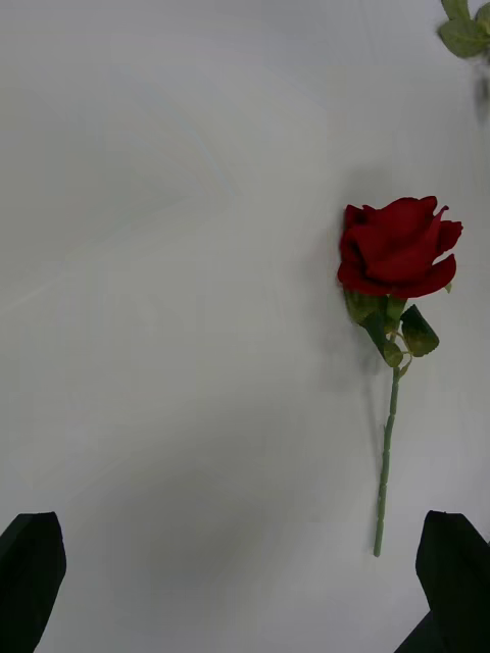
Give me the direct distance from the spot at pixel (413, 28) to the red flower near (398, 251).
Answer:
It comes to 24.1cm.
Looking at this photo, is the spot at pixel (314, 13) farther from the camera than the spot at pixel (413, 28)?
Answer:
No
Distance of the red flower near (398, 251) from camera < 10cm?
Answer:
No
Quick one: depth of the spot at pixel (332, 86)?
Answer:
Roughly 31.9cm from the viewpoint.
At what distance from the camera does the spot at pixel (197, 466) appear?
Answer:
It's 27.2cm away.
